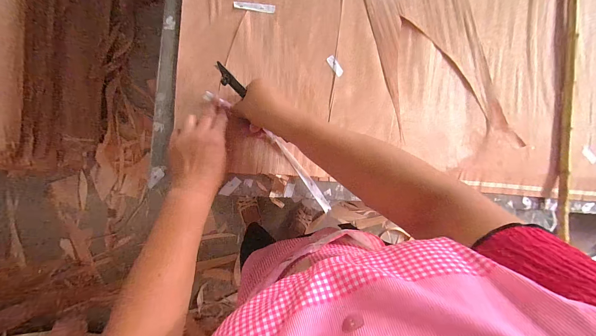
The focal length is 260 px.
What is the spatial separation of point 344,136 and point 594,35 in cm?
65.3

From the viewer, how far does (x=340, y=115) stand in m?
0.426

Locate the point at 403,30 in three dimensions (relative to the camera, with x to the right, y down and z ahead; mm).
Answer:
(183, -238, 442)

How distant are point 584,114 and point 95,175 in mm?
1587

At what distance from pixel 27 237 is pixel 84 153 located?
461 millimetres

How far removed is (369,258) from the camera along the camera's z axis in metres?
0.227

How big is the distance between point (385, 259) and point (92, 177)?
1.311m

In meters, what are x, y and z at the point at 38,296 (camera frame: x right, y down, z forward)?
(-1.040, 0.512, 1.022)

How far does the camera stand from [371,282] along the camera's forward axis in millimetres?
189

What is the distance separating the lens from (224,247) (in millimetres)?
1236

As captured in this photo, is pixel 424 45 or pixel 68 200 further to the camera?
pixel 68 200

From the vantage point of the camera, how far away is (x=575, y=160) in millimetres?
536

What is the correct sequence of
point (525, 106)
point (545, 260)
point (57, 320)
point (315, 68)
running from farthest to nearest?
1. point (57, 320)
2. point (525, 106)
3. point (315, 68)
4. point (545, 260)

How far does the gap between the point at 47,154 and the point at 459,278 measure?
120.4 cm

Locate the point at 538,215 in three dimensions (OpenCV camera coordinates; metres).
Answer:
(0.573, 0.114, 0.610)

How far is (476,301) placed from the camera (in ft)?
0.520

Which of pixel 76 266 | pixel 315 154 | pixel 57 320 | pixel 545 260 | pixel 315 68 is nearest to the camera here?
pixel 545 260

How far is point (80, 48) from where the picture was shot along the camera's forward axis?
94.7cm

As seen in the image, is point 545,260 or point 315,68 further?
point 315,68

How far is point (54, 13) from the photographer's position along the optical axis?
0.847 meters

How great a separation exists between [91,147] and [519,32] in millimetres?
1393

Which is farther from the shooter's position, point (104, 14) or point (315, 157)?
point (104, 14)

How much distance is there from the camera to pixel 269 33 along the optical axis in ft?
1.348
